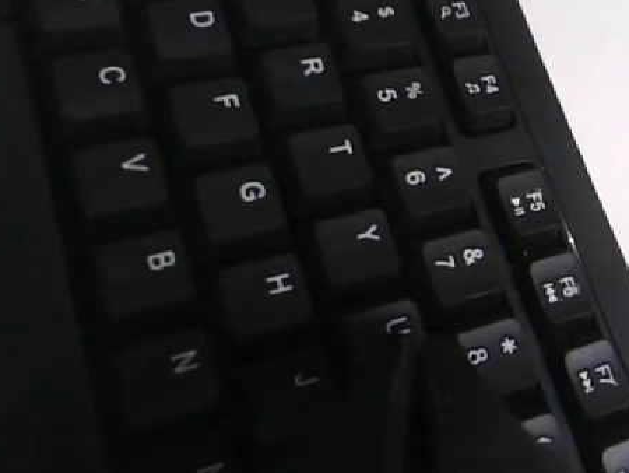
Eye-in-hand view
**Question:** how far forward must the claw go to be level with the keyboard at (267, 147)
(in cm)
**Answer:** The axial distance from the jaws to the keyboard at (267, 147) is 3.3 centimetres.

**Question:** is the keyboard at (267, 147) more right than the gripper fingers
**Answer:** No.

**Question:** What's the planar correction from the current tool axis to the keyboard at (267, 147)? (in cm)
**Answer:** To center the keyboard at (267, 147) on the tool axis, the gripper moves 2.9 centimetres left and 4.1 centimetres up.

